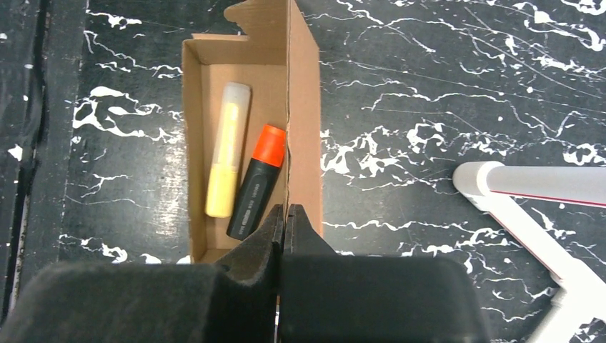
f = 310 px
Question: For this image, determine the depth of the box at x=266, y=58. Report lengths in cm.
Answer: 26.6 centimeters

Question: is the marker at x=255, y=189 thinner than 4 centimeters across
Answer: Yes

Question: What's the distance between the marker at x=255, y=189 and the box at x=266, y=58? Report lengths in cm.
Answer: 11.3 centimeters

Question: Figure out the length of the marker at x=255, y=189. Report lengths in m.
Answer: 0.101 meters

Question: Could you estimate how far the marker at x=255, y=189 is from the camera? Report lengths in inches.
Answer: 10.4 inches

